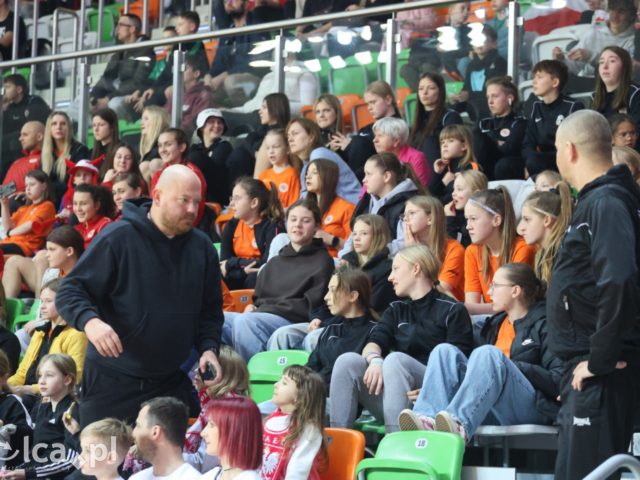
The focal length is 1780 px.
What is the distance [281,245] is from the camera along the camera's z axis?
1253 cm

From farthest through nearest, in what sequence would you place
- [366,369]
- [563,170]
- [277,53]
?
[277,53] > [366,369] > [563,170]

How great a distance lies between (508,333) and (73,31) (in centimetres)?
1488

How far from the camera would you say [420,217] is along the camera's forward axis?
11060mm

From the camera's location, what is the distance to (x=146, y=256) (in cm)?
755

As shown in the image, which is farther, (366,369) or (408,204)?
(408,204)

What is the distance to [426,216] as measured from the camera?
1110 cm

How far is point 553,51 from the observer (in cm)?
1398

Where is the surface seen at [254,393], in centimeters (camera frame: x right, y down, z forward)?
(-37, 88, 1021)

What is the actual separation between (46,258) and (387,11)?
3548mm

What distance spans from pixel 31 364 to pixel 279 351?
7.03 feet

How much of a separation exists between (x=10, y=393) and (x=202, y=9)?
42.5ft

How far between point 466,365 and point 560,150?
7.17 feet

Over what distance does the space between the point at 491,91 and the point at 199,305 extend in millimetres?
6539

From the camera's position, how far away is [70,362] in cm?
1002

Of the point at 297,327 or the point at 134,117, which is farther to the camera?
the point at 134,117

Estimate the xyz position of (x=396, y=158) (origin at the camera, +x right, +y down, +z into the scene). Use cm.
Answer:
(54, -58, 1264)

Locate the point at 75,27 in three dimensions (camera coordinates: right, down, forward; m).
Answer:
(-3.09, -2.69, 22.60)

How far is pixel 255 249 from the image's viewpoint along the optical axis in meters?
13.3

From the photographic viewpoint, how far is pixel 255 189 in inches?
527

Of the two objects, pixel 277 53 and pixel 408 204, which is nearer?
pixel 408 204

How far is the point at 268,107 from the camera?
604 inches

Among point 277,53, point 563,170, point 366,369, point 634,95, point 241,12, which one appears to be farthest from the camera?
point 241,12
